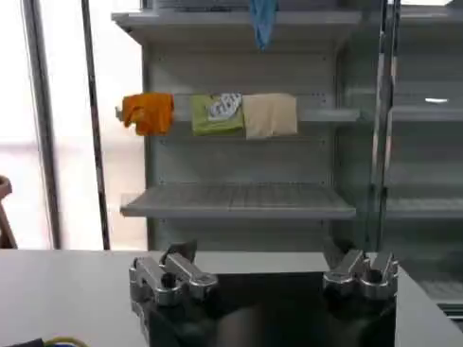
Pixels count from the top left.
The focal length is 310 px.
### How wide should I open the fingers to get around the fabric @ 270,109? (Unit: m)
0.183 meters

